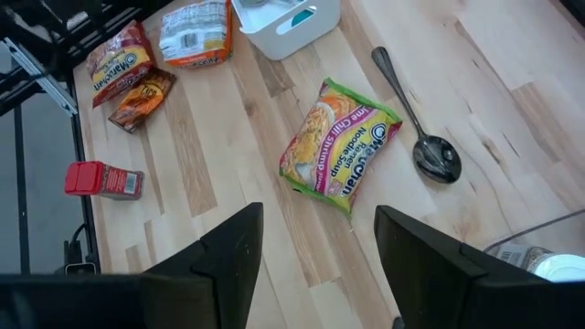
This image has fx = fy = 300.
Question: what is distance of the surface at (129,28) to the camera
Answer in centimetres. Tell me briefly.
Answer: From the lens, the surface at (129,28) is about 52cm away.

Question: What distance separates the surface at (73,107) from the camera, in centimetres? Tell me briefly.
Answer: The camera sees the surface at (73,107) at a depth of 57cm.

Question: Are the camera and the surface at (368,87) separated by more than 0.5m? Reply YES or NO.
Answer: NO

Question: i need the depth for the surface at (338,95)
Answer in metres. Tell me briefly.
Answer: The surface at (338,95) is at a depth of 0.37m.

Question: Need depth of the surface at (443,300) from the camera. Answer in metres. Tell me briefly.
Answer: The surface at (443,300) appears at a camera distance of 0.07m.

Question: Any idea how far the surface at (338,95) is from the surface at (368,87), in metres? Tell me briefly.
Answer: The surface at (338,95) and the surface at (368,87) are 0.05m apart.

